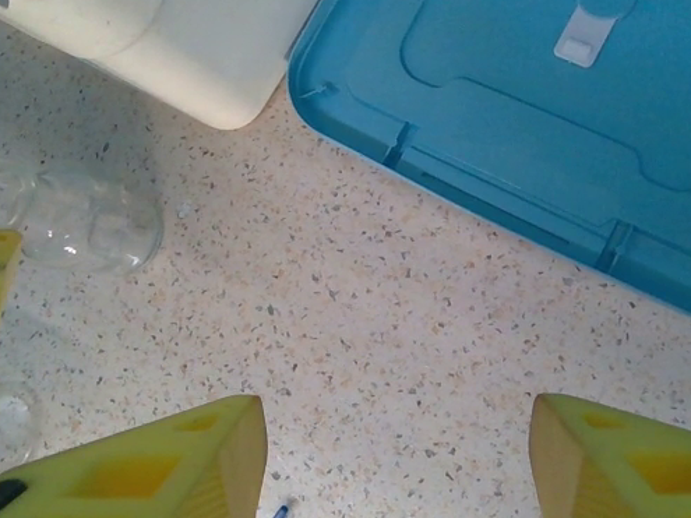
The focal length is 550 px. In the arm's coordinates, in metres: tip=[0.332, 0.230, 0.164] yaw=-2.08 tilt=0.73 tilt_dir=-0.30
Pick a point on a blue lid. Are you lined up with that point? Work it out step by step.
Blue lid: at (610, 62)
Going straight down, the gripper lands at: (461, 384)
Gap right in the picture: about 0.075 m
Gap up in the picture: about 0.140 m
Picture right, in the arm's axes = (cos(yaw), sin(yaw)) = (cos(-2.08), sin(-2.08)) = (-0.487, -0.873)
Picture up, in the arm's axes = (-sin(yaw), cos(yaw)) = (0.873, -0.487)
Move = gap right * picture right + gap up * picture up = 0.075 * (-0.487, -0.873) + 0.140 * (0.873, -0.487) = (0.086, -0.134) m
Goal = tip + move = (0.332, 0.230) + (0.086, -0.134) = (0.418, 0.096) m
Distance to move = sqrt(0.086^2 + (-0.134)^2) = 0.159 m
Lined up (within 0.02 m)? 0.159 >= 0.02, so no
